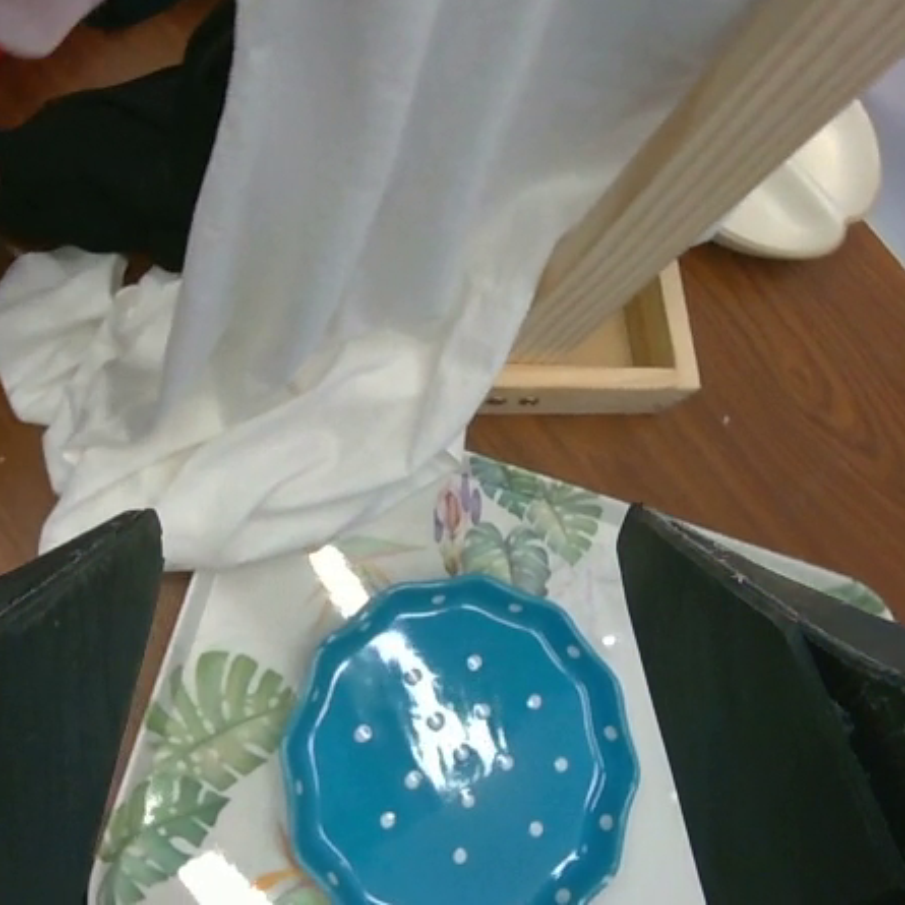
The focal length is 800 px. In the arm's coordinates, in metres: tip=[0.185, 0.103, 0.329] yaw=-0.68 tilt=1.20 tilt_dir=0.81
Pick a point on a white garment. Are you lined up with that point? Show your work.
White garment: at (446, 90)
Spot straight below the gripper: (276, 632)
Offset right in the image: about 0.026 m
Offset up in the image: about 0.140 m
Image right, in the arm's axes = (cos(yaw), sin(yaw)) = (cos(-0.68), sin(-0.68)) = (0.778, -0.629)
Image up, in the arm's axes = (-sin(yaw), cos(yaw)) = (0.629, 0.778)
Move = offset right * image right + offset up * image up = 0.026 * (0.778, -0.629) + 0.140 * (0.629, 0.778) = (0.108, 0.093) m
New position = tip + move = (0.185, 0.103) + (0.108, 0.093) = (0.293, 0.196) m
Distance to move = sqrt(0.108^2 + 0.093^2) = 0.143 m
Lined up (within 0.02 m)? 0.143 >= 0.02, so no
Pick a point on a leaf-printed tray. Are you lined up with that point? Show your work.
Leaf-printed tray: at (198, 822)
Spot straight below the gripper: (276, 632)
Offset right in the image: about -0.037 m
Offset up in the image: about -0.096 m
Image right, in the arm's axes = (cos(yaw), sin(yaw)) = (cos(-0.68), sin(-0.68)) = (0.778, -0.629)
Image up, in the arm's axes = (-sin(yaw), cos(yaw)) = (0.629, 0.778)
Move = offset right * image right + offset up * image up = -0.037 * (0.778, -0.629) + (-0.096) * (0.629, 0.778) = (-0.089, -0.051) m
New position = tip + move = (0.185, 0.103) + (-0.089, -0.051) = (0.096, 0.052) m
Distance to move = sqrt((-0.089)^2 + (-0.051)^2) = 0.103 m
Lined up (within 0.02 m)? 0.103 >= 0.02, so no
